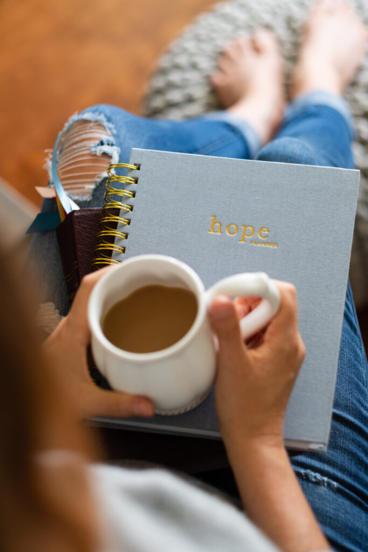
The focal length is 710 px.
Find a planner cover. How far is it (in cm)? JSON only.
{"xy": [245, 242], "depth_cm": 56.0}
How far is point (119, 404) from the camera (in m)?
0.495
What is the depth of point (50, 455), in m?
0.403
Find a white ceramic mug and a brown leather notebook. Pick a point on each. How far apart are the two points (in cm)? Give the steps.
White ceramic mug: pixel (185, 355), depth ≈ 46.2 cm
Brown leather notebook: pixel (78, 245), depth ≈ 59.1 cm
Offset across the image ≈ 11.8 cm
Depth offset = 59.1 - 46.2 = 12.9 cm
Distance = √(offset across the image² + depth offset²) = √(11.8² + 12.9²) = 17.5 cm
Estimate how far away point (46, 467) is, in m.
0.402
